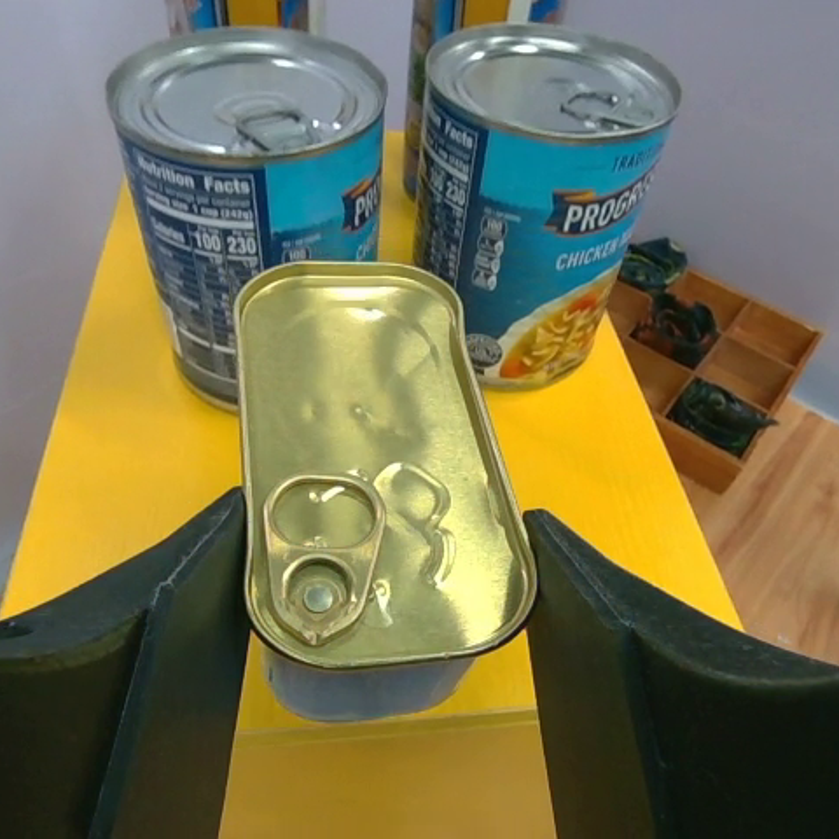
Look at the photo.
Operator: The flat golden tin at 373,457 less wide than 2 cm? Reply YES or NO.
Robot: NO
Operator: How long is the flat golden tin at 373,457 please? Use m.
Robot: 0.105 m
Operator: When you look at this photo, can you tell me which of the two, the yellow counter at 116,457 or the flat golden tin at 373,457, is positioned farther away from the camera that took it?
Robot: the yellow counter
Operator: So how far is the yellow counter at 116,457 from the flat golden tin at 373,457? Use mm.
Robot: 152 mm
